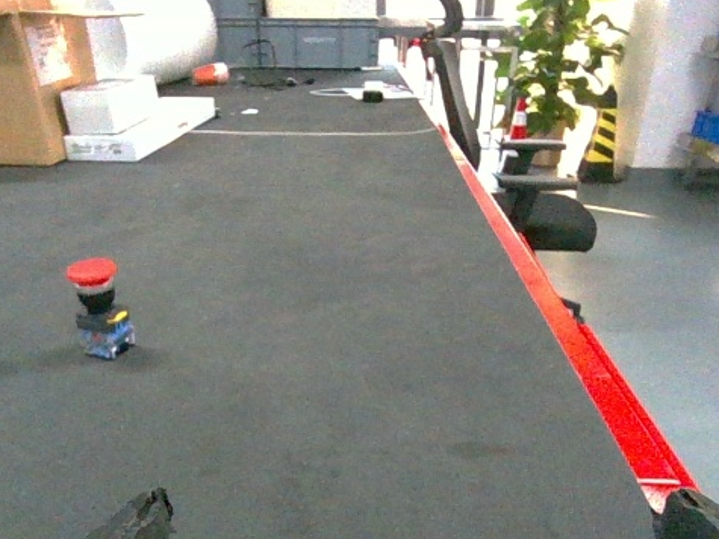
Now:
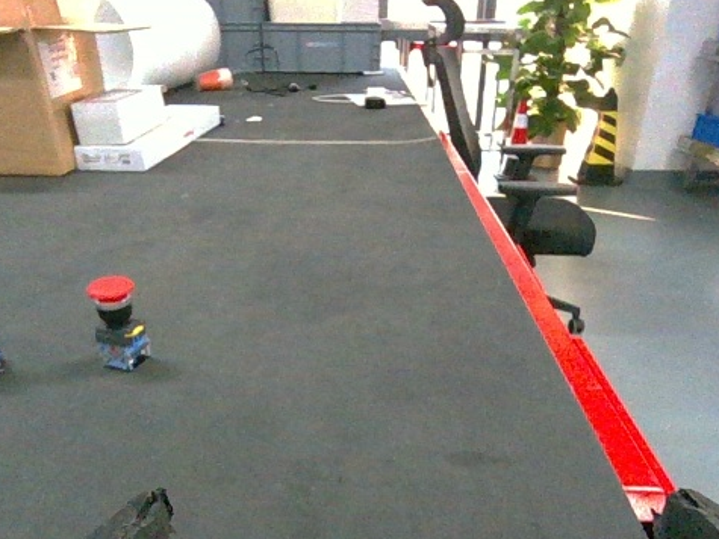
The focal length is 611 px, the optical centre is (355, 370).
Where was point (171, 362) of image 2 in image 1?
[157, 350]
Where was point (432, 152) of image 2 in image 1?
[431, 143]
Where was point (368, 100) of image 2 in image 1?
[366, 94]
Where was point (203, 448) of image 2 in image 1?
[188, 439]
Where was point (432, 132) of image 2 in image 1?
[430, 124]
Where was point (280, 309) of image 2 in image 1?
[273, 297]
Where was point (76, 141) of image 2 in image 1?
[66, 130]
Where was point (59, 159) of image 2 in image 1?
[48, 149]
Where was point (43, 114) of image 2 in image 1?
[31, 102]
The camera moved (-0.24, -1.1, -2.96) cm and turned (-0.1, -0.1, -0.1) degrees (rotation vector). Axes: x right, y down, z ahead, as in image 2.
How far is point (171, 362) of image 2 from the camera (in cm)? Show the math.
Same point in image 1: (157, 350)
Lens distortion: small
With the camera's turn undone = (157, 350) rotated by (0.1, 0.1, 0.1) degrees = (158, 349)
Shift in x = 158 - 171 = -13 px
Pixels from centre = 158 - 355 = -197 px
Depth = (focal length × move right - pixels from centre × move ahead) / shift = (611 × (-0.24) - (-197) × (-2.96)) / (-13) = (-146.64 - 583.12) / (-13) = -729.76 / (-13) = 56.1 cm
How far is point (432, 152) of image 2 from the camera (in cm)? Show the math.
Same point in image 1: (431, 143)
Lens distortion: small
With the camera's turn undone = (431, 143) rotated by (0.1, 0.1, 0.1) degrees = (433, 142)
Shift in y = 142 - 152 = -10 px
Pixels from centre = 142 - 370 = -228 px
Depth = (focal length × move down - pixels from centre × move ahead) / shift = (611 × (-1.1) - (-228) × (-2.96)) / (-10) = (-672.1 - 674.88) / (-10) = -1346.98 / (-10) = 134.7 cm
